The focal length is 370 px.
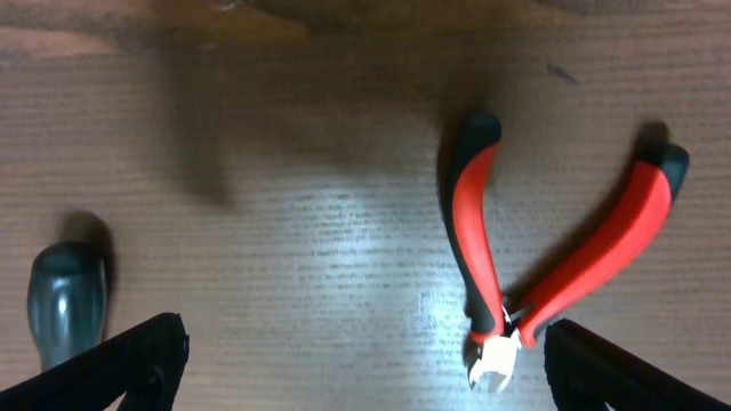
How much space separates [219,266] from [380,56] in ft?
0.308

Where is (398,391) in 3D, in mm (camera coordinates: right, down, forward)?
(13, 79, 158)

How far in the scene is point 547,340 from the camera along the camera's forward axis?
9.7cm

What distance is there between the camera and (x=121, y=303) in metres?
0.145

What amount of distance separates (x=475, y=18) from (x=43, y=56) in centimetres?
13.2

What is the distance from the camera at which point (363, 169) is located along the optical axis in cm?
12.5

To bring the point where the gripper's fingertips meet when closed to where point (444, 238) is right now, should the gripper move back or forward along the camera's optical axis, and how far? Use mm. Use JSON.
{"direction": "forward", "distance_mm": 37}

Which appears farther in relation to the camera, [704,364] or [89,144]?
[704,364]

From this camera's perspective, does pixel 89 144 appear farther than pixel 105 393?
Yes

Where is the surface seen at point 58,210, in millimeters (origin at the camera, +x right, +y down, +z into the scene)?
(-111, 2, 132)

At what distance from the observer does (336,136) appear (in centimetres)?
12.1

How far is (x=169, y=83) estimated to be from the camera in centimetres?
11.6

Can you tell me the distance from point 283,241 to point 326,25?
7.3 cm

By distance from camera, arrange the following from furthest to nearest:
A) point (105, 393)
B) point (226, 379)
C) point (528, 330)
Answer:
point (226, 379)
point (528, 330)
point (105, 393)

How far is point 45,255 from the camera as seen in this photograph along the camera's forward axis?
0.394ft

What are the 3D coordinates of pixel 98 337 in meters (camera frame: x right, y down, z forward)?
(-0.105, 0.051, 0.142)

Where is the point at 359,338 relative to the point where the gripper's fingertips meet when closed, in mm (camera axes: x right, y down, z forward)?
(-3, 19, 54)

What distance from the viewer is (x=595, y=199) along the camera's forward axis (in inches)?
4.99

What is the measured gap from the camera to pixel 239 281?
0.140 metres

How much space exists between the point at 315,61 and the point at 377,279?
0.258 ft

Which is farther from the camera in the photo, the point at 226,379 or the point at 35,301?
the point at 226,379

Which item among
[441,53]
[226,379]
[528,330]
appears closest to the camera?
[441,53]

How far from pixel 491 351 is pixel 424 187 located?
0.067 metres

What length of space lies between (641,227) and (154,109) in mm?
160

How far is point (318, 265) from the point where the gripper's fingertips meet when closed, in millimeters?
47

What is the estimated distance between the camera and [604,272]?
0.121 m

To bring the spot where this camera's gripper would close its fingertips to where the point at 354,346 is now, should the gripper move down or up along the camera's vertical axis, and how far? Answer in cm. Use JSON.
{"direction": "down", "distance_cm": 2.3}
